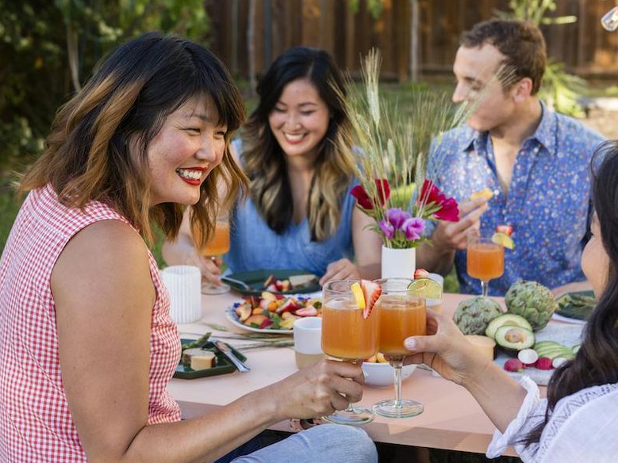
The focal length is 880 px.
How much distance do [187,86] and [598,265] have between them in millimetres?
915

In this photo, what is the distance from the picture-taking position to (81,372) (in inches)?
64.3

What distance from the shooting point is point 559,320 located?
278 centimetres

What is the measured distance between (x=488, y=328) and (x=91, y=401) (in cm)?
129

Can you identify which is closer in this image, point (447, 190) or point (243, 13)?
point (447, 190)

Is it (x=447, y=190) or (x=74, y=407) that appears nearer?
(x=74, y=407)

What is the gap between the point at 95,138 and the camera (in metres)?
1.79

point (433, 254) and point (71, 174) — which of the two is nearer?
point (71, 174)

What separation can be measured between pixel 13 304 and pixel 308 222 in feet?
6.68

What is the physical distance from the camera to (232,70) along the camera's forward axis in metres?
11.6

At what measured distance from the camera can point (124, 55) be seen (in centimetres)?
186

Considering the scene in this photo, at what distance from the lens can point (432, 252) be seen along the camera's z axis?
342cm

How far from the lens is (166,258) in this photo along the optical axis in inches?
136

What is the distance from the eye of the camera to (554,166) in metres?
3.77

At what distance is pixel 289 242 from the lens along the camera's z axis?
371 centimetres

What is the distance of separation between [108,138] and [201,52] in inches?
12.0

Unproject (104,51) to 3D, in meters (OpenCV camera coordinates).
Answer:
(-1.95, -1.71, 8.35)

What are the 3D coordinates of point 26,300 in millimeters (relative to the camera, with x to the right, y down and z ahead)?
(-550, 135, 1700)

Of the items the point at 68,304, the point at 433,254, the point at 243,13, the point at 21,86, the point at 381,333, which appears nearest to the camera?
the point at 68,304

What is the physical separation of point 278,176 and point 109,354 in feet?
7.09

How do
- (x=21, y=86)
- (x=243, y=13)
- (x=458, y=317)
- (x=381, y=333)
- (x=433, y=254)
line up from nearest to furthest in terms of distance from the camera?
(x=381, y=333) < (x=458, y=317) < (x=433, y=254) < (x=21, y=86) < (x=243, y=13)

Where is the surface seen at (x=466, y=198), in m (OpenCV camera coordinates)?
(0.70, -0.15, 3.94)

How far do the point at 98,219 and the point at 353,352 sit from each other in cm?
63
